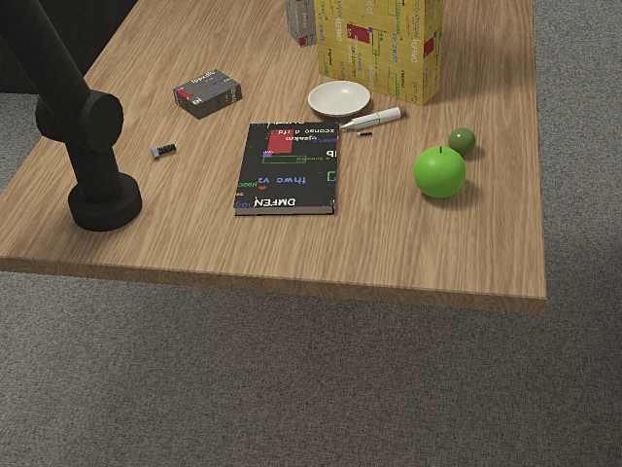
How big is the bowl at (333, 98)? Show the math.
Actual size ~ 9.5 cm
Endpoints: (308, 98), (368, 98)
Size in the image = 368 - 308 = 60 px
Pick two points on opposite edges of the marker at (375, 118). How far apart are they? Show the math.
Actual size ~ 10.6 cm
Endpoints: (339, 128), (405, 110)
Size in the image = sqrt((405 - 339)**2 + (128 - 110)**2) = 68 px
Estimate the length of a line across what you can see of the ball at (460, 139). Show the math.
Actual size ~ 3.8 cm
Endpoints: (451, 132), (473, 148)
Size in the image = sqrt((473 - 451)**2 + (148 - 132)**2) = 27 px
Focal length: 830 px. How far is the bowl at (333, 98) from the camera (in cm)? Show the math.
Distance = focal length * actual size / size in the image = 830 * 9.5 / 60 = 131.4 cm
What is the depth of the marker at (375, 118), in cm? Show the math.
Distance = focal length * actual size / size in the image = 830 * 10.6 / 68 = 129.4 cm
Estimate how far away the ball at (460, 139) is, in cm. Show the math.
Distance = focal length * actual size / size in the image = 830 * 3.8 / 27 = 116.8 cm
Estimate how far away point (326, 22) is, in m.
1.310
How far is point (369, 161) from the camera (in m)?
1.195
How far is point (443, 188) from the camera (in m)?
1.087
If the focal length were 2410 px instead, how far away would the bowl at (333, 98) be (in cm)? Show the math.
Distance = focal length * actual size / size in the image = 2410 * 9.5 / 60 = 381.6 cm
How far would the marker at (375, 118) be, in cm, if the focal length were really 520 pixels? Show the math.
Distance = focal length * actual size / size in the image = 520 * 10.6 / 68 = 81.1 cm
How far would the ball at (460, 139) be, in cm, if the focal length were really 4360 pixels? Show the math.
Distance = focal length * actual size / size in the image = 4360 * 3.8 / 27 = 613.6 cm
